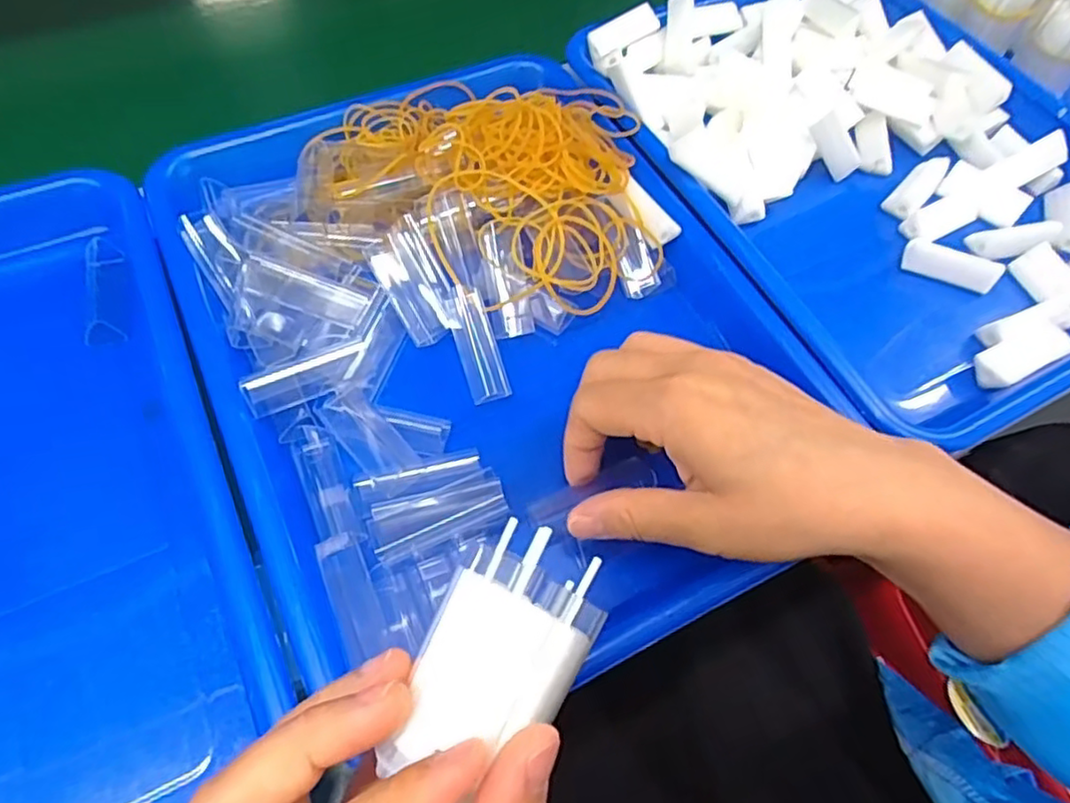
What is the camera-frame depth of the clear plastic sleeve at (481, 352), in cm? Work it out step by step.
Edge pixels: (458, 286), (494, 401)
Actual span parallel to the image plane ≈ 5.7 cm
Span in the image = √((494 - 458)² + (401 - 286)²) = 121 px
Focal length ≈ 670 px
Distance from the camera = focal length × actual span / span in the image = 670 × 5.7 / 121 = 31.6 cm
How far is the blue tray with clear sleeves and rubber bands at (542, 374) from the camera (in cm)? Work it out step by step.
Edge pixels: (457, 75), (647, 646)
Actual span parallel to the image plane ≈ 29.7 cm
Span in the image = √((647 - 457)² + (646 - 75)²) = 602 px
Distance from the camera = focal length × actual span / span in the image = 670 × 29.7 / 602 = 33.1 cm
